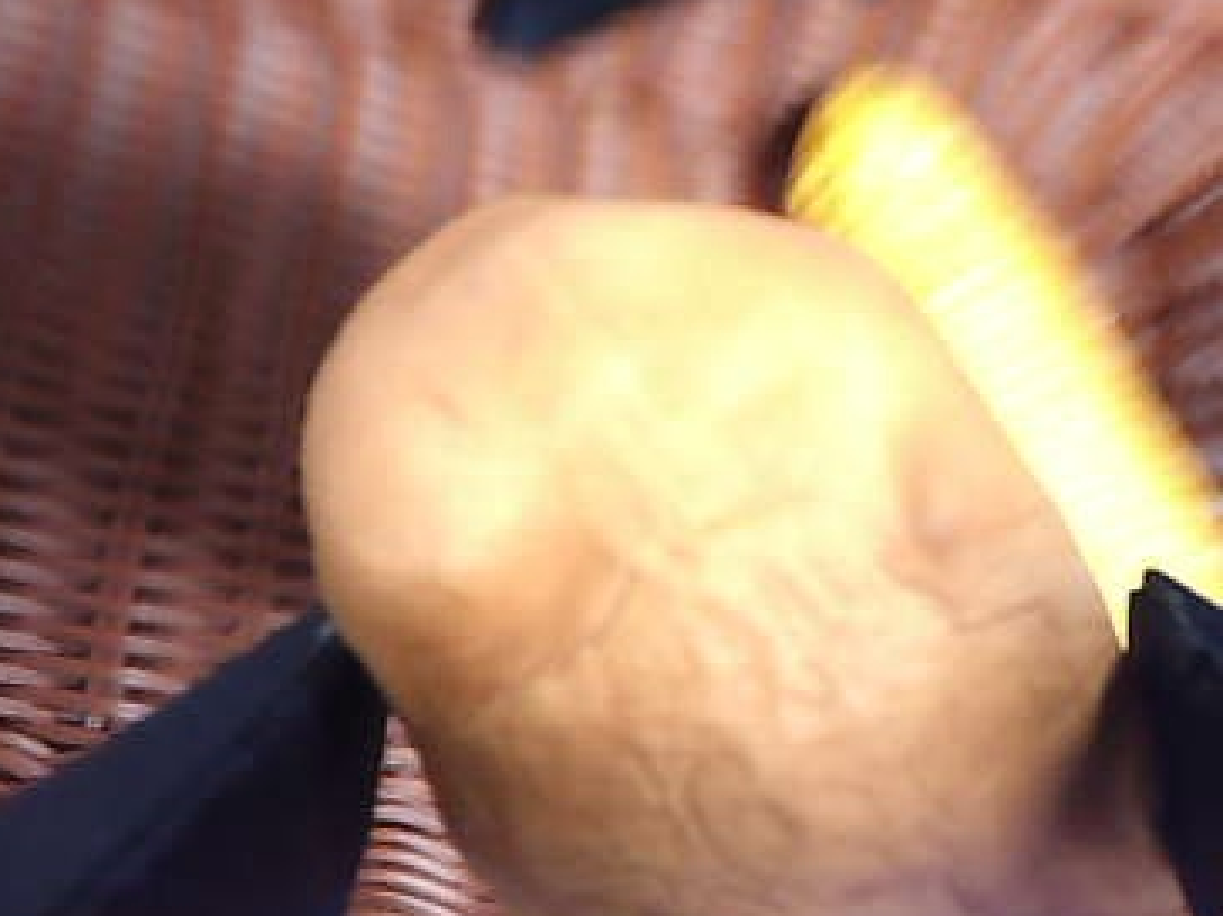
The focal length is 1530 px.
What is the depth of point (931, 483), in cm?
11.3
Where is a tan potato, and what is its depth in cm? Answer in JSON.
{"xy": [739, 614], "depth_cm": 10.5}
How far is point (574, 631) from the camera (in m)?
0.104
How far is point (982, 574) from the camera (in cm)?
11.2
